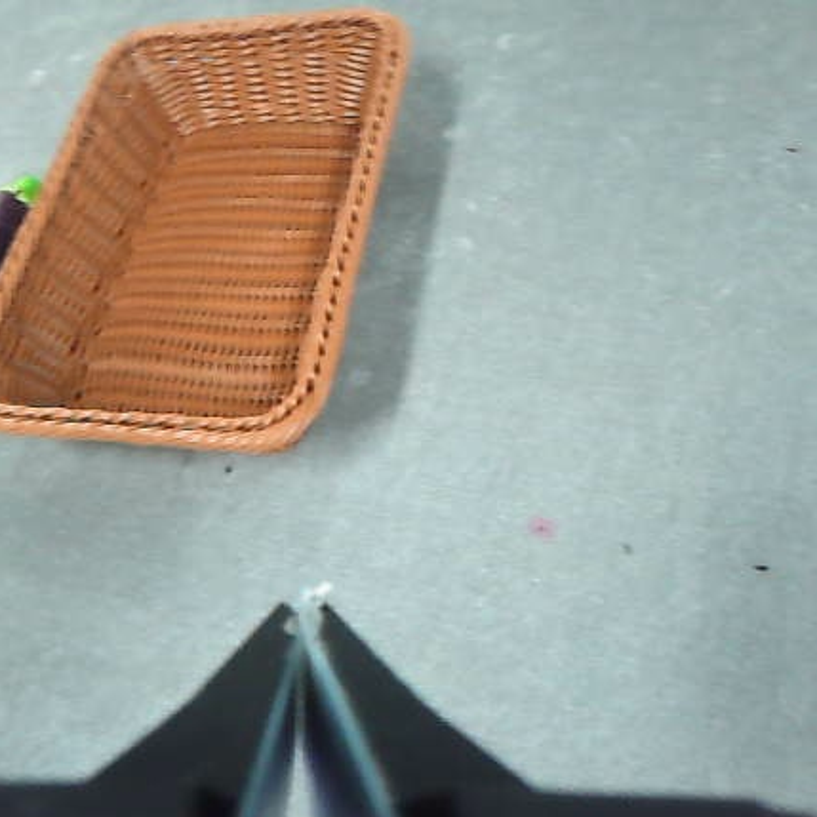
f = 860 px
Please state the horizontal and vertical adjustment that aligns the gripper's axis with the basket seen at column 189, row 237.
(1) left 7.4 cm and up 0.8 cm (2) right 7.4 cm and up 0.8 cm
(1)
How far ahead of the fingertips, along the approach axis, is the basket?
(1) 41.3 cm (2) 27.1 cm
(1)
